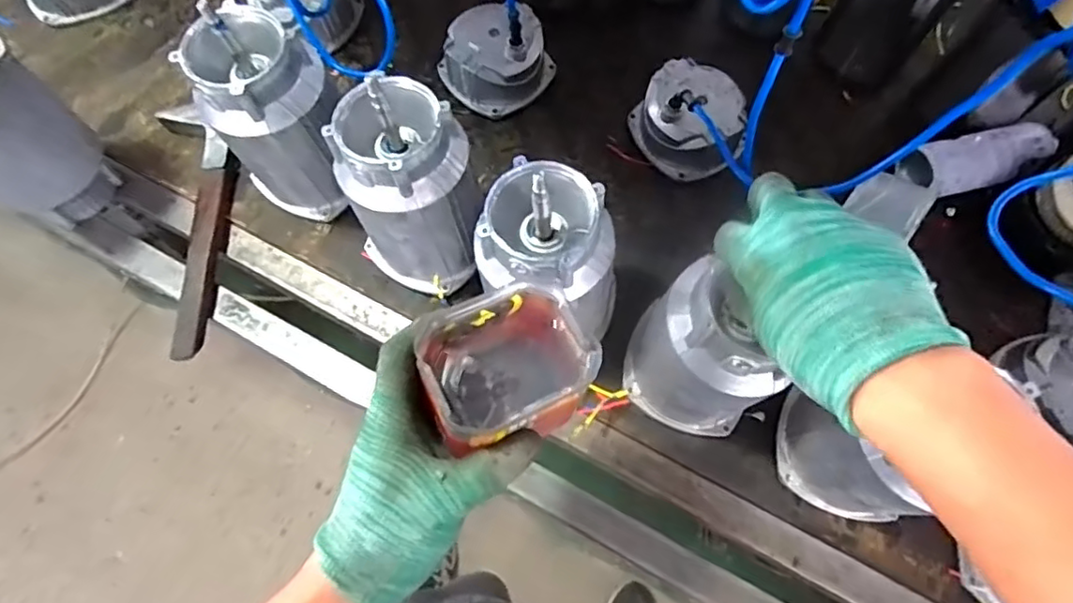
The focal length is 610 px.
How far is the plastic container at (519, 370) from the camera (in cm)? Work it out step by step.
Edge pixels: (428, 403), (599, 344)
Physical size ≈ 11.0 cm
Apparent size = √((599 − 428)² + (403 − 344)²) = 181 px
Depth = focal length × physical size ÷ apparent size = 610 × 11.0 ÷ 181 = 37.1 cm
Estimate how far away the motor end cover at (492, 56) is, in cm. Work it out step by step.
Edge pixels: (437, 64), (555, 64)
Physical size ≈ 14.8 cm
Apparent size = 555 − 437 = 118 px
Depth = focal length × physical size ÷ apparent size = 610 × 14.8 ÷ 118 = 76.5 cm
